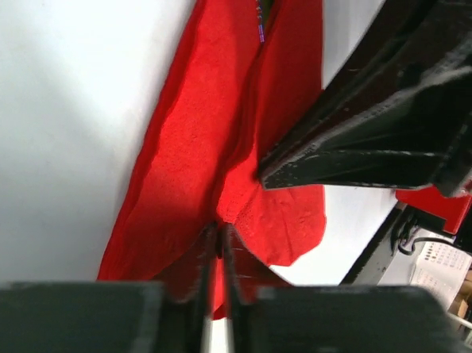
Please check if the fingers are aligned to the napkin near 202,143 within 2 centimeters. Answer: nope
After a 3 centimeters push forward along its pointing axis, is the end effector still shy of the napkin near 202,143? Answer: nope
